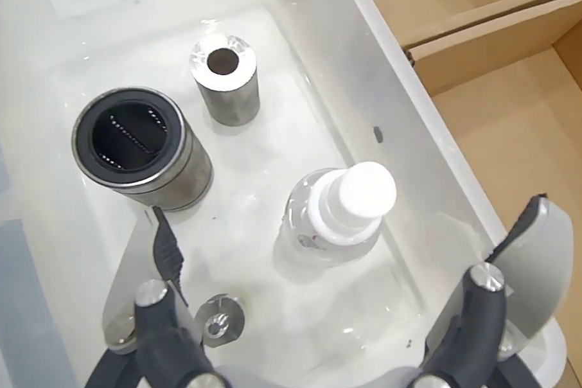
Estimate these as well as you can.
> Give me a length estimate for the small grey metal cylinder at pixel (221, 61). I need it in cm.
6 centimetres.
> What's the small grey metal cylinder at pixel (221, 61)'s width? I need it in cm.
3 centimetres.
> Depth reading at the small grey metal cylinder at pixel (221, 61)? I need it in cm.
18 centimetres.
